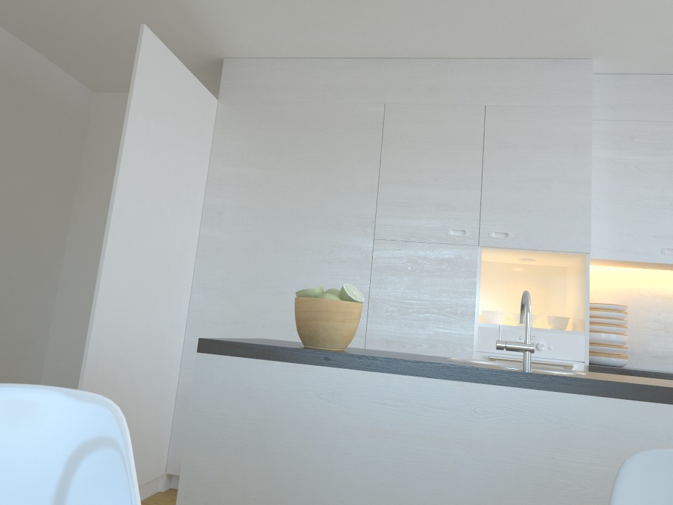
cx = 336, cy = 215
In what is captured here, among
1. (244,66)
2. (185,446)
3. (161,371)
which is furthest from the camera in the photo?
(244,66)

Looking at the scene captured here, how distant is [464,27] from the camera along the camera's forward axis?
3.21 m

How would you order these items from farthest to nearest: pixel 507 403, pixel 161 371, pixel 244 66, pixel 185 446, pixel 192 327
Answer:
pixel 244 66 > pixel 192 327 > pixel 161 371 > pixel 185 446 > pixel 507 403

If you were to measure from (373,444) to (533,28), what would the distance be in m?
2.51

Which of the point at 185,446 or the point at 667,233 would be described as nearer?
the point at 185,446

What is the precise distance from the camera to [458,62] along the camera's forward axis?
3556 millimetres

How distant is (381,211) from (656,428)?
220 centimetres

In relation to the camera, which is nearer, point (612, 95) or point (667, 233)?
point (667, 233)

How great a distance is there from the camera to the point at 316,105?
367 centimetres

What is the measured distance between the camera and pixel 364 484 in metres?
1.47

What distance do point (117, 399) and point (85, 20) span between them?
2247 millimetres

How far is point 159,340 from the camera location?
321cm

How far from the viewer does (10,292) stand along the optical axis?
12.9 feet

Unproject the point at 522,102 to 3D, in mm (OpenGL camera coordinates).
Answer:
(1100, 670, -3433)

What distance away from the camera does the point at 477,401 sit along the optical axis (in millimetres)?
1461

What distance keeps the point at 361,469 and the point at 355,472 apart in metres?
0.02

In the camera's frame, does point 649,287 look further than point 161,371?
Yes

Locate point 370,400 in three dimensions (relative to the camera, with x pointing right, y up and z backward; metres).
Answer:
(0.09, -0.48, -1.51)

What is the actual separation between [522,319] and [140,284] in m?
2.03

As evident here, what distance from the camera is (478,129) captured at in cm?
345

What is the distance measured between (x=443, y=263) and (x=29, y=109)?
299 cm

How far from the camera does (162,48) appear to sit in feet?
10.1

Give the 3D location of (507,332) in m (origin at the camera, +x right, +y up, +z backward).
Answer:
(0.94, -0.64, -3.20)
